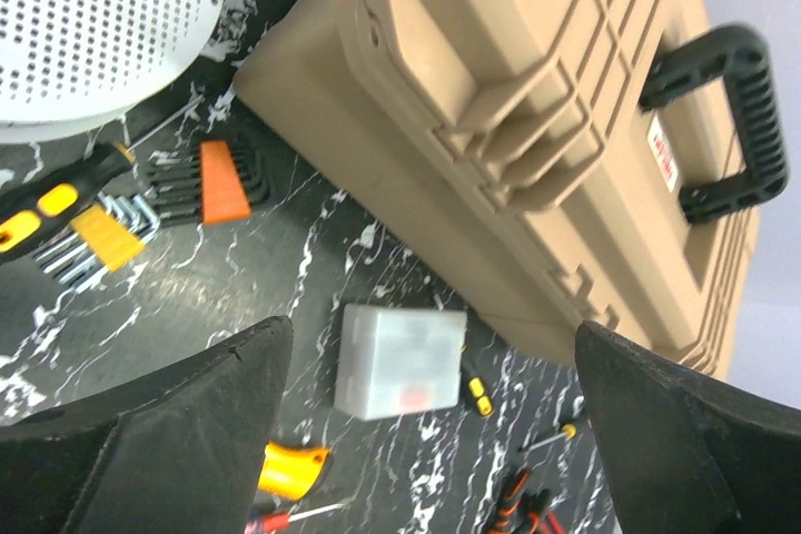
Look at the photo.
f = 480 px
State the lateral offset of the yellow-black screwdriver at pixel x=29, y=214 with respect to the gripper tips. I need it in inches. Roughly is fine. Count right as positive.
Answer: -7
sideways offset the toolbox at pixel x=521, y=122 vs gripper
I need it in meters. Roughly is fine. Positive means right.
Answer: 0.04
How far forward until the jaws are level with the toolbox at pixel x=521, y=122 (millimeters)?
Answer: 98
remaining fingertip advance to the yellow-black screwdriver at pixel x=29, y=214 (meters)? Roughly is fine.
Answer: 0.08
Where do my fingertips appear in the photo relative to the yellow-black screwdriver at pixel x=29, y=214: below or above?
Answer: below
